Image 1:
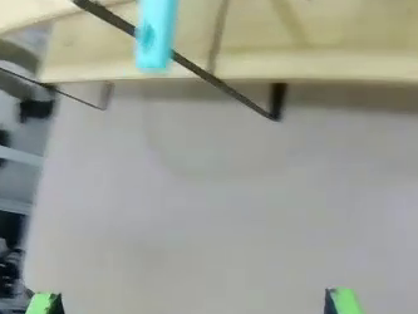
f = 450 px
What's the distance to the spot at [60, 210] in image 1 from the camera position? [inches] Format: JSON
{"result_in": 36.9}
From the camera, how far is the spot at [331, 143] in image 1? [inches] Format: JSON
{"result_in": 23.5}
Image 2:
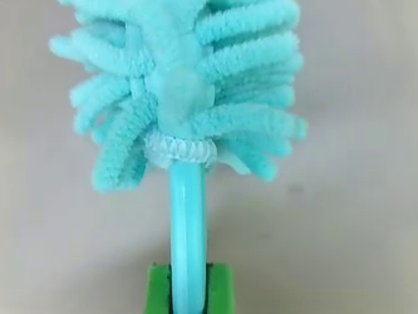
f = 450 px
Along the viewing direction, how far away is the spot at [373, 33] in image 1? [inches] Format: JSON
{"result_in": 16.4}
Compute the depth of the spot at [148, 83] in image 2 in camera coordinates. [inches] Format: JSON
{"result_in": 4.3}
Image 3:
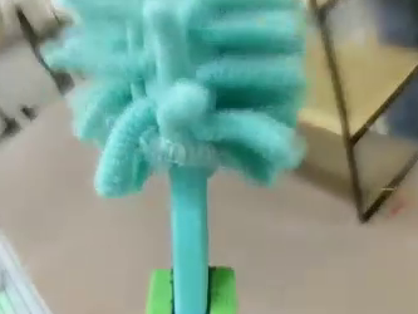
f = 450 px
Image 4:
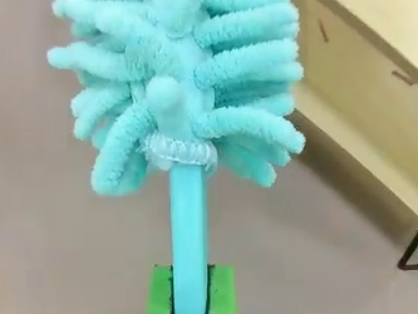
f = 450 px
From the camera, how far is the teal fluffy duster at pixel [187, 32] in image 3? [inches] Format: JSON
{"result_in": 4.2}
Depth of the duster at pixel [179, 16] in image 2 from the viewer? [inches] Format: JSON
{"result_in": 4.2}
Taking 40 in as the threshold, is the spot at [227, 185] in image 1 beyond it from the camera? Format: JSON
{"result": false}
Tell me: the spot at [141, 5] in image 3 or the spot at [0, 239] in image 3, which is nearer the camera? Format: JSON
{"result": "spot at [141, 5] in image 3"}
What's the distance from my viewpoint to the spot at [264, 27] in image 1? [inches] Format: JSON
{"result_in": 19.7}
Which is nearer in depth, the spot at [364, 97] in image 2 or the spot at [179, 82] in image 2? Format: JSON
{"result": "spot at [179, 82] in image 2"}
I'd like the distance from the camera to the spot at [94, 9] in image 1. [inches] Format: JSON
{"result_in": 15.5}
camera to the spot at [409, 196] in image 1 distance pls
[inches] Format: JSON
{"result_in": 20.2}
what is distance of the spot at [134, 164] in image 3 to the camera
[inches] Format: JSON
{"result_in": 4.6}
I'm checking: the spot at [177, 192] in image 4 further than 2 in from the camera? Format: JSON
{"result": true}
